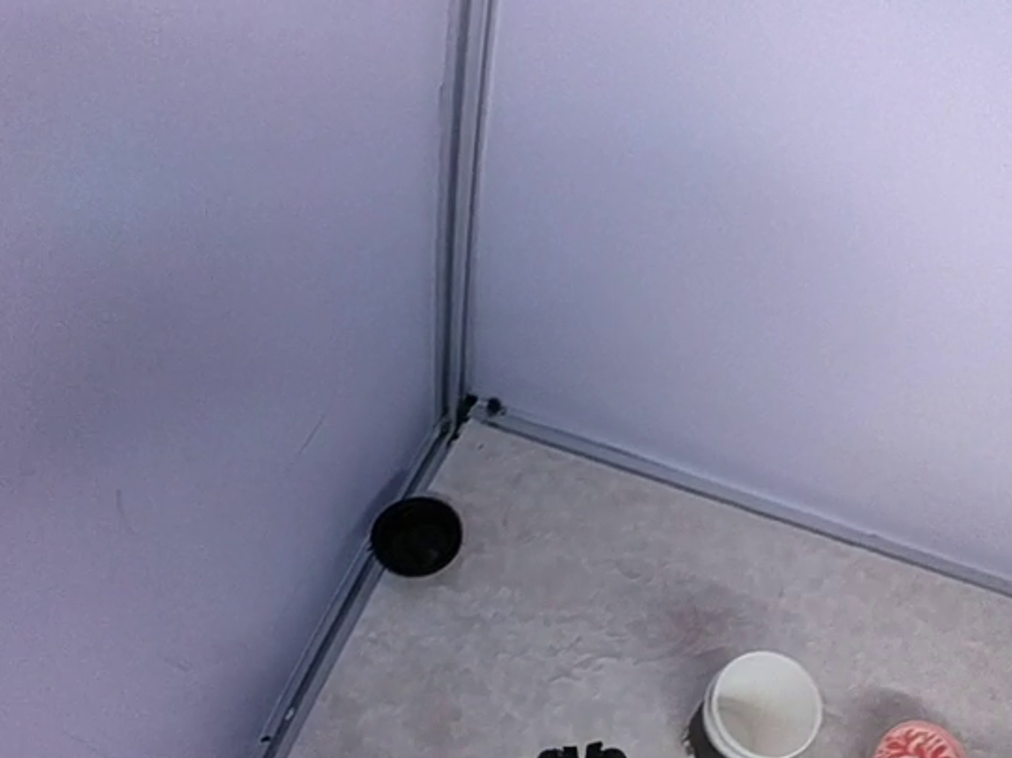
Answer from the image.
* **the small black lid width, estimated:** 4 inches.
* **camera depth of the small black lid:** 25 inches.
